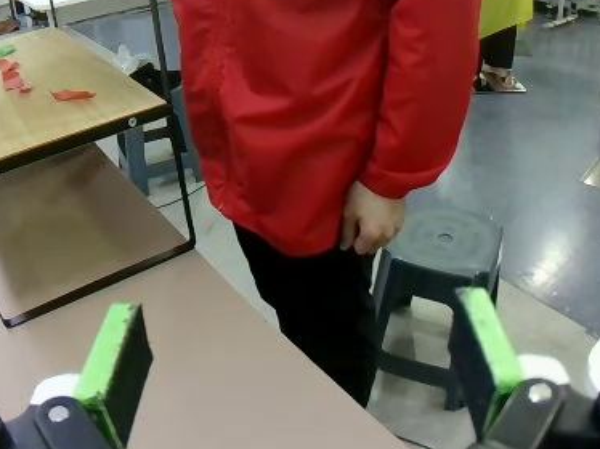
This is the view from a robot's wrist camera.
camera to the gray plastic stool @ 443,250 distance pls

Approximately 122.3 cm

